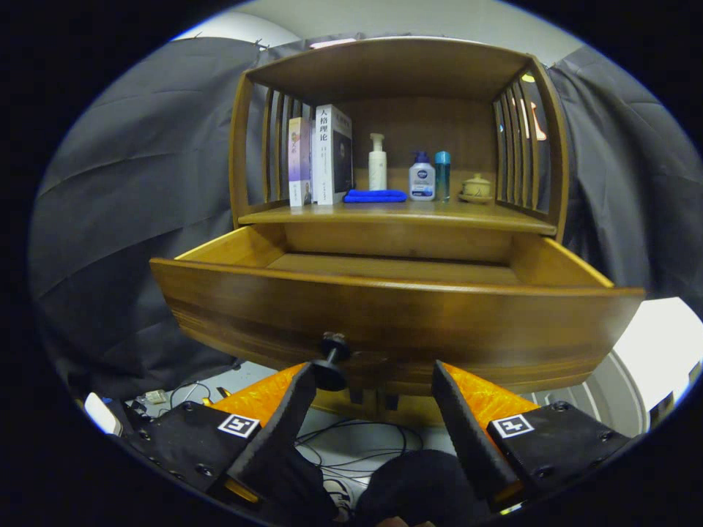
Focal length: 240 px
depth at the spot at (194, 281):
0.19 meters
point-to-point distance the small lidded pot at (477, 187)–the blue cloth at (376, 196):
0.24 meters
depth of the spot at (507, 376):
0.14 meters
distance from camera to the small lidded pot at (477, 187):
0.48 meters
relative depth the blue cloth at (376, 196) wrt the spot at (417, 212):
0.16 meters
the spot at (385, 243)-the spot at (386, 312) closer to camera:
the spot at (386, 312)
